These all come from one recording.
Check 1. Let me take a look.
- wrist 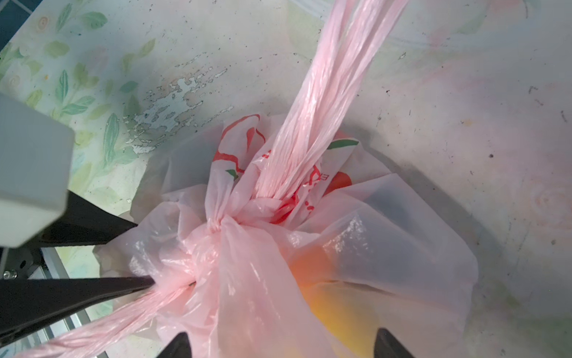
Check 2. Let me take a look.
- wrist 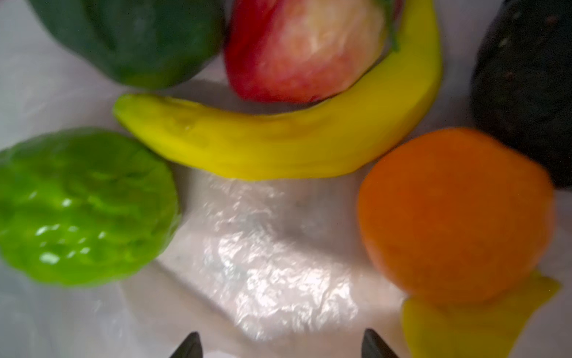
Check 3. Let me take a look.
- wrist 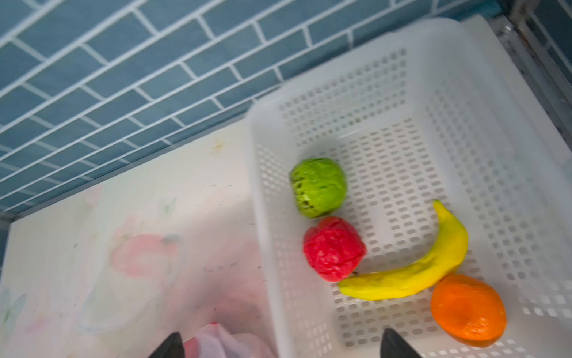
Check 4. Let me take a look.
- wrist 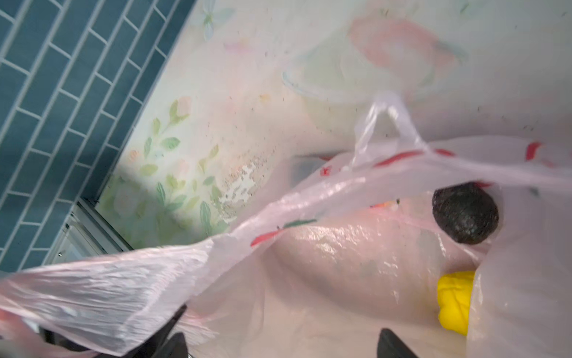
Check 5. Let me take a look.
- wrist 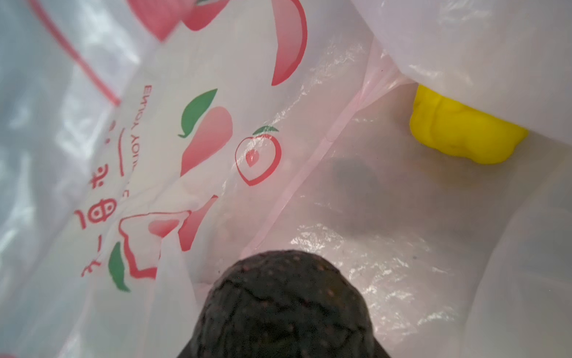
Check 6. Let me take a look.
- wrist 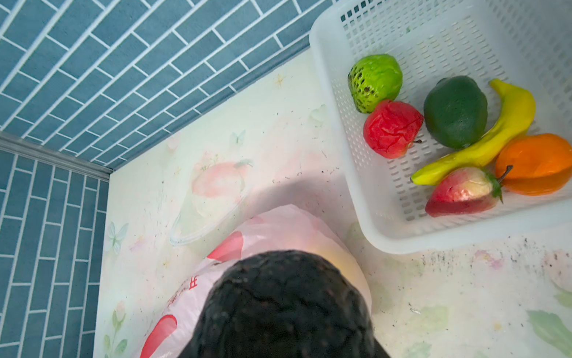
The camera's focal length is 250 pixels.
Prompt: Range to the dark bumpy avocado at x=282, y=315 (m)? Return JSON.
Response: {"answer_m": 0.063}

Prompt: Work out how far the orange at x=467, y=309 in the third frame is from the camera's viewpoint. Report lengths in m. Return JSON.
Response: {"answer_m": 0.236}

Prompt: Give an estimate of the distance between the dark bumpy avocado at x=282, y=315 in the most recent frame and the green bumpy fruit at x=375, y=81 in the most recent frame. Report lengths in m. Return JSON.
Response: {"answer_m": 0.366}

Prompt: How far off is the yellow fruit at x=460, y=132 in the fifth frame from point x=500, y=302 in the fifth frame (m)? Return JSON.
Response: {"answer_m": 0.104}

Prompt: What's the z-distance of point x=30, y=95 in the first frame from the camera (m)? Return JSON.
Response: {"answer_m": 0.370}

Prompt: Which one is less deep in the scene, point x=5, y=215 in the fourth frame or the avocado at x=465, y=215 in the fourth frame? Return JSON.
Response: {"answer": "avocado at x=465, y=215 in the fourth frame"}

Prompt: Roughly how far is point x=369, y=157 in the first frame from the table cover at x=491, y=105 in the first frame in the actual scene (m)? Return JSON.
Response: {"answer_m": 0.110}

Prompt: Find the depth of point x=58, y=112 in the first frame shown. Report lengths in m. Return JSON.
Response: {"answer_m": 0.347}

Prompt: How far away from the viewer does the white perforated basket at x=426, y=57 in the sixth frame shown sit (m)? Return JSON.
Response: {"answer_m": 0.415}

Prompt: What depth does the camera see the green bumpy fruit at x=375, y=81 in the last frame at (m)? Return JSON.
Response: {"answer_m": 0.366}

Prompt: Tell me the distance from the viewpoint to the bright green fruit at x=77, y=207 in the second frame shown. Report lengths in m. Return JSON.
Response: {"answer_m": 0.090}

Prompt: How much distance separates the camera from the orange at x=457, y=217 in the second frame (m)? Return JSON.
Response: {"answer_m": 0.085}

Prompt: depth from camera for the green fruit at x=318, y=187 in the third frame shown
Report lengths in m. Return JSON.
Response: {"answer_m": 0.312}

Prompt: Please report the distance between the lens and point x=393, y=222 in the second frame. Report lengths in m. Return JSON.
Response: {"answer_m": 0.093}

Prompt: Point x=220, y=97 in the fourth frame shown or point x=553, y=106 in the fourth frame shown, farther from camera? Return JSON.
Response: {"answer": "point x=220, y=97 in the fourth frame shown"}

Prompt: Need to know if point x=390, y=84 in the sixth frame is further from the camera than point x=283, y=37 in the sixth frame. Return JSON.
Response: {"answer": false}

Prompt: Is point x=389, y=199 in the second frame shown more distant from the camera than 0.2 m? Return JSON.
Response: {"answer": false}

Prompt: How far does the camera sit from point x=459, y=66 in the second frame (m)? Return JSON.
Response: {"answer_m": 0.122}

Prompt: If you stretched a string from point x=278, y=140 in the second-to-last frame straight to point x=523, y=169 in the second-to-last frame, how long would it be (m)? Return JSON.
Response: {"answer_m": 0.179}

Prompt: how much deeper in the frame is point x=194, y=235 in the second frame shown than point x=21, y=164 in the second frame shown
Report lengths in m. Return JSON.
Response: {"answer_m": 0.063}

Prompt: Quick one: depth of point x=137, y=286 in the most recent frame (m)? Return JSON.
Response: {"answer_m": 0.591}

